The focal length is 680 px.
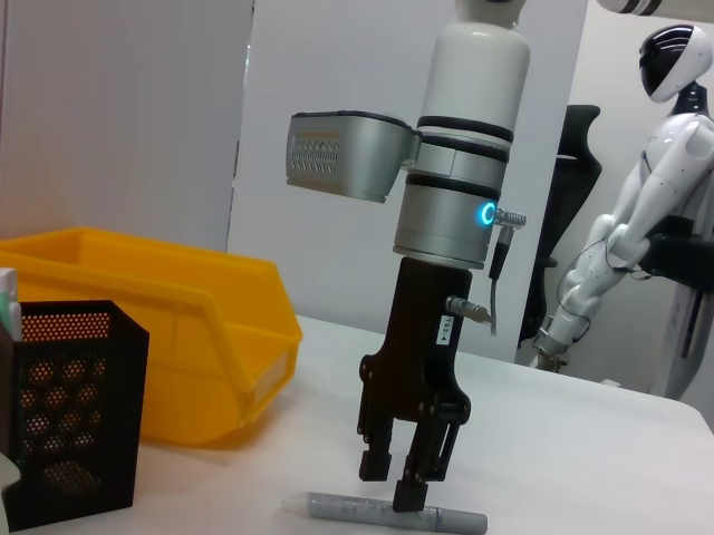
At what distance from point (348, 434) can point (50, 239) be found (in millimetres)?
293

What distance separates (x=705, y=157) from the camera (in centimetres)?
175.0

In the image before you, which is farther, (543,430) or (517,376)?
(517,376)

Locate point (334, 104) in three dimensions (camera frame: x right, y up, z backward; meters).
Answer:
(-0.019, 0.211, -0.861)

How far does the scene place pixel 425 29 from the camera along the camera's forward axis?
0.823 m

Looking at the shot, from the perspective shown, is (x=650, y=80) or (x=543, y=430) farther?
(x=650, y=80)

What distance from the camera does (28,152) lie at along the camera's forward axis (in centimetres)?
54.3

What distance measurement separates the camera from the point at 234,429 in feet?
1.576

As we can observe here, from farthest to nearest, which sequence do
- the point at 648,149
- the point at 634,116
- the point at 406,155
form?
the point at 634,116 → the point at 648,149 → the point at 406,155

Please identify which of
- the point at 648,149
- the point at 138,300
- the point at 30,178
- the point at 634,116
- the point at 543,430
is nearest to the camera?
the point at 138,300

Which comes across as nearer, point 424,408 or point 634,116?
point 424,408

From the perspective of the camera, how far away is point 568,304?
1.933 m

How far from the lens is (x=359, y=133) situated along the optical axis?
0.357 meters

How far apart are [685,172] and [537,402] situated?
132.6 cm

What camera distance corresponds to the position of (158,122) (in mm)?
711

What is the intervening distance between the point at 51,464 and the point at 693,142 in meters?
1.779

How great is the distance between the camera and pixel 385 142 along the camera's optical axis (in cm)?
36.1

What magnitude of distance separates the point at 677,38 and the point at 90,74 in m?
1.770

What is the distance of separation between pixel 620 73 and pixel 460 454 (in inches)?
87.92

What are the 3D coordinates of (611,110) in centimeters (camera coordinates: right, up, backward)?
(94.1, 57.2, -245.6)

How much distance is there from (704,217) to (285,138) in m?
1.482

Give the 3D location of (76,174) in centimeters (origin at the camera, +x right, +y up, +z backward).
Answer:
(-23.9, 8.4, -60.2)

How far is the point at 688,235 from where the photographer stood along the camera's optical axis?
6.209 feet
